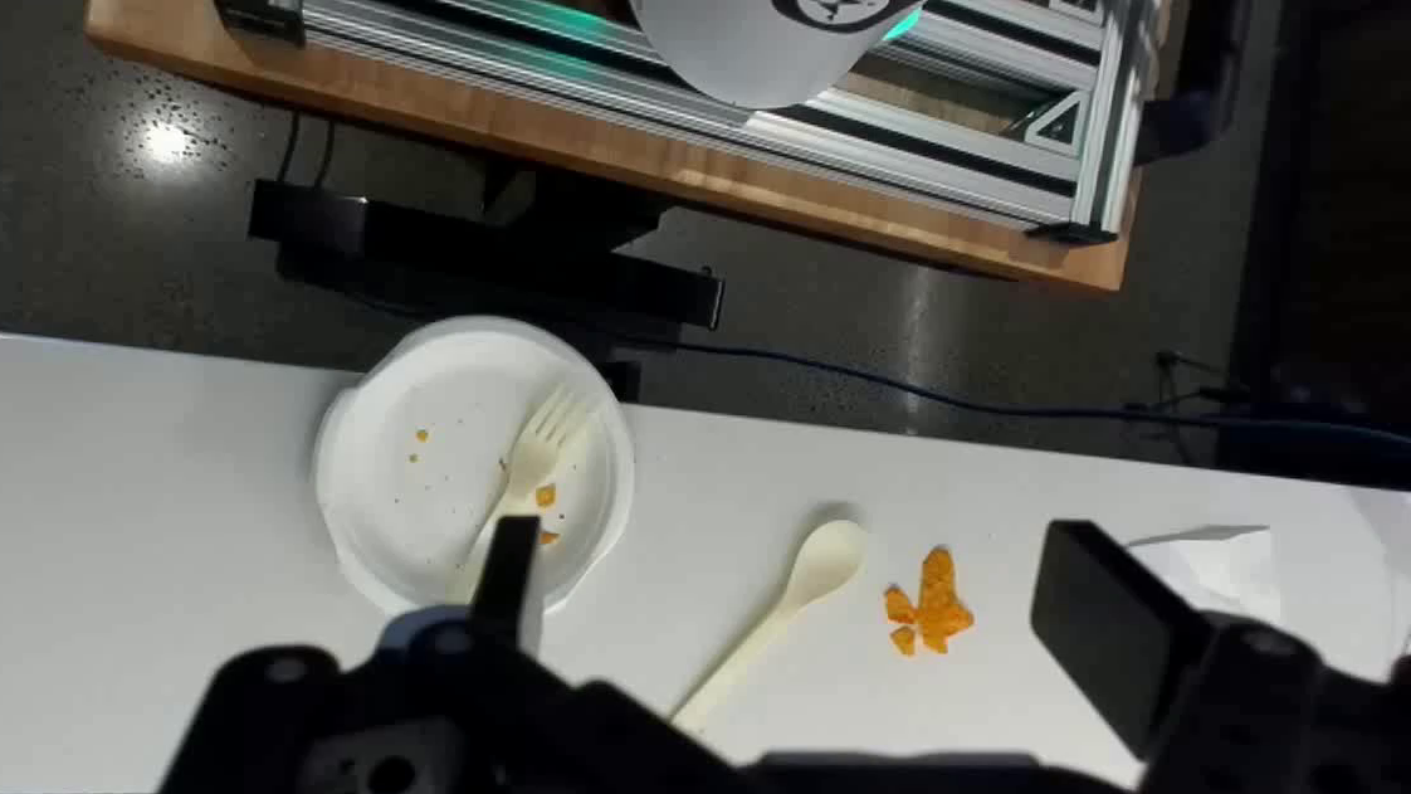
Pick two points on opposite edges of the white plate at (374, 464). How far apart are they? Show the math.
Physical span ≈ 15.1 cm
Edges: (314, 466), (632, 461)
Span in the image = √((632 − 314)² + (466 − 461)²) = 318 px
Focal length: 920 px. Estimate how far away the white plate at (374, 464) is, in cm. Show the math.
Depth = focal length × physical span / span in the image = 920 × 15.1 / 318 = 43.7 cm
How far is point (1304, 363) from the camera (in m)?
1.38
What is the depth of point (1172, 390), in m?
1.43
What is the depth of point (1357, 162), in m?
1.39
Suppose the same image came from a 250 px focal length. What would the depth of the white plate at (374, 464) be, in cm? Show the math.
Depth = focal length × physical span / span in the image = 250 × 15.1 / 318 = 11.9 cm
